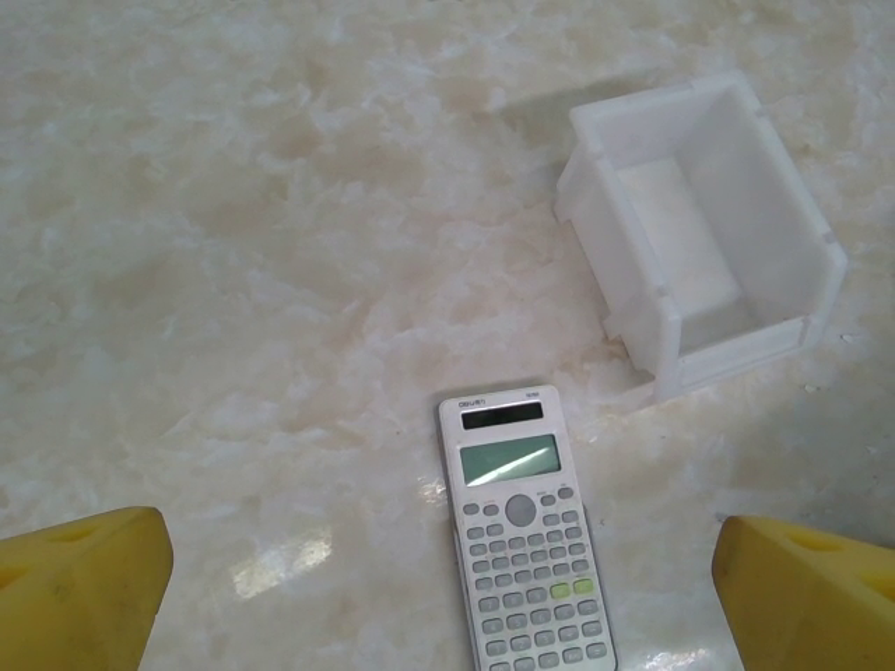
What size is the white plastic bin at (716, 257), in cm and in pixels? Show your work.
True size ≈ 18.7 cm
Edge pixels: (640, 92), (756, 365)
Size in pixels = √((756 - 640)² + (365 - 92)²) = 297 px
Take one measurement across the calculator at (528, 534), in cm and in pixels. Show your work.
True size ≈ 8.1 cm
Edge pixels: (455, 547), (588, 525)
Size in pixels = √((588 - 455)² + (547 - 525)²) = 135 px
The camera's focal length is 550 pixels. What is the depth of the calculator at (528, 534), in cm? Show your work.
Depth = focal length × true size / size in pixels = 550 × 8.1 / 135 = 33.0 cm
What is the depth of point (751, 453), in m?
0.36
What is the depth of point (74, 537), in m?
0.08
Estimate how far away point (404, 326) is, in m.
0.37
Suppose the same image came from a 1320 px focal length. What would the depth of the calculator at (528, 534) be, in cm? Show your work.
Depth = focal length × true size / size in pixels = 1320 × 8.1 / 135 = 79.2 cm
